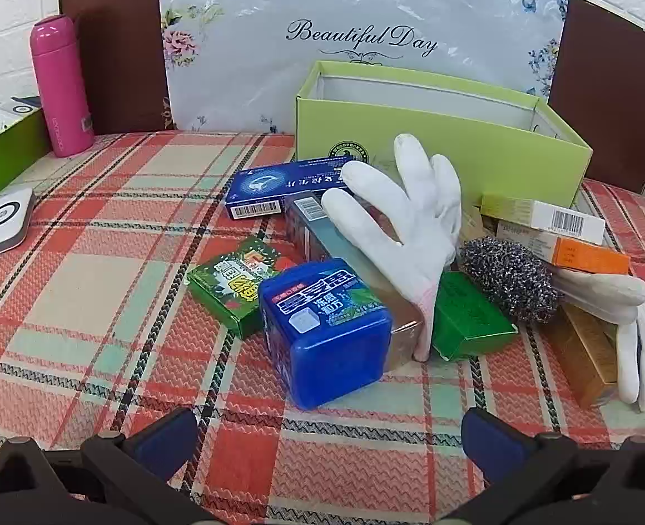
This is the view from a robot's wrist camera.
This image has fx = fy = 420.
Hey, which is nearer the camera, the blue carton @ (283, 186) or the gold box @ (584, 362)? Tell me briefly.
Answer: The gold box is nearer the lens.
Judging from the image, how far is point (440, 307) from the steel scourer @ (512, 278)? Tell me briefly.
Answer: I get 55 millimetres.
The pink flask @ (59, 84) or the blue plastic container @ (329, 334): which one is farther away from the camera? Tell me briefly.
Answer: The pink flask is further away.
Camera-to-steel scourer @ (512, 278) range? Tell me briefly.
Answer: Maybe 245 millimetres.
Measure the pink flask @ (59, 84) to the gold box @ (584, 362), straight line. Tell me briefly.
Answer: approx 618 millimetres
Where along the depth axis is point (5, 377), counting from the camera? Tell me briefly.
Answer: The camera is 208 millimetres from point (5, 377).
